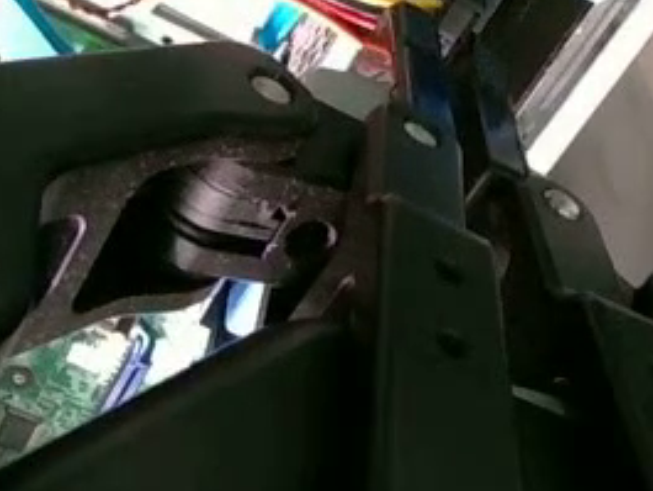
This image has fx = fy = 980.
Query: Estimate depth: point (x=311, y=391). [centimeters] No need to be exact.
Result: 8
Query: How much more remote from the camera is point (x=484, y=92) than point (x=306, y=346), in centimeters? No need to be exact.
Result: 5
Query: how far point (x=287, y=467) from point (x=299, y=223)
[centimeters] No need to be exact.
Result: 4
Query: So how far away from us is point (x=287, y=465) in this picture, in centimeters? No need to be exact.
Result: 8
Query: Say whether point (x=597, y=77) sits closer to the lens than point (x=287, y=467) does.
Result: no
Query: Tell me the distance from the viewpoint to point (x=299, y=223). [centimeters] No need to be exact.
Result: 11
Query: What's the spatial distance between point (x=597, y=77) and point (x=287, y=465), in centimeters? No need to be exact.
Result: 11
